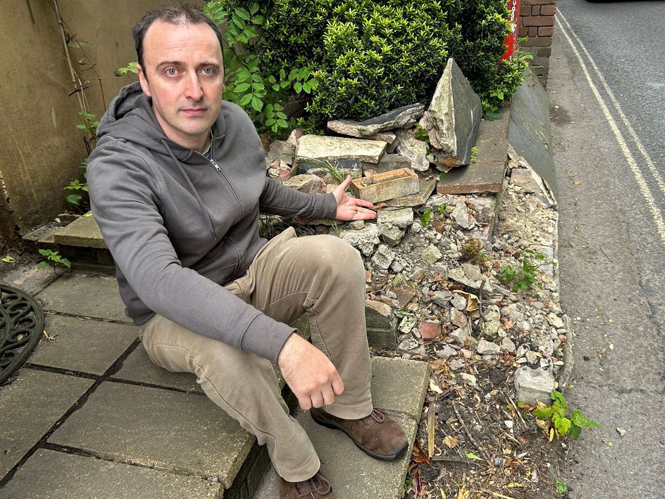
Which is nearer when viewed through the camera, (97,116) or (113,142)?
(113,142)

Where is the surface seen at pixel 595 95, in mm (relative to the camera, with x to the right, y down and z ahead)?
(3525, -2062, 7296)

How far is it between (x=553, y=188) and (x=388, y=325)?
98.7 inches

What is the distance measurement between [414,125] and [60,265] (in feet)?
8.76

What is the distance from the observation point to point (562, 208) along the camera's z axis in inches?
182

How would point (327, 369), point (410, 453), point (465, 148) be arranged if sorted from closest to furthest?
point (327, 369)
point (410, 453)
point (465, 148)

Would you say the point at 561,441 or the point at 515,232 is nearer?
the point at 561,441

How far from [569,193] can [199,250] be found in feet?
12.5

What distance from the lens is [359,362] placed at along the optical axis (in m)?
2.24

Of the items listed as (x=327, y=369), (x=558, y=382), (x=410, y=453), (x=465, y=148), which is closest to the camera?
(x=327, y=369)

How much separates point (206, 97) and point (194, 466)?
133 centimetres

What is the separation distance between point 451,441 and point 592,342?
1197 millimetres

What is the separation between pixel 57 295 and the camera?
305 cm

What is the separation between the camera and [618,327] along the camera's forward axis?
3.25m

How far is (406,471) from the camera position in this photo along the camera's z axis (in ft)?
7.39

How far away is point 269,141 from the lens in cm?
443

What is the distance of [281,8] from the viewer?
13.3ft

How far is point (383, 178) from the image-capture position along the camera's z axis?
12.0ft

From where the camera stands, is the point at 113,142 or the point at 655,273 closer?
the point at 113,142

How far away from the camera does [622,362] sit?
300cm

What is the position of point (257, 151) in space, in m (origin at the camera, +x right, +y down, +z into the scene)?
(-0.34, -0.44, 2.48)

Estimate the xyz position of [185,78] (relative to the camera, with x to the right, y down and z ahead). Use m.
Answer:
(-0.54, -0.62, 2.03)

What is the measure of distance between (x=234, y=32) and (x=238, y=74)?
0.35m
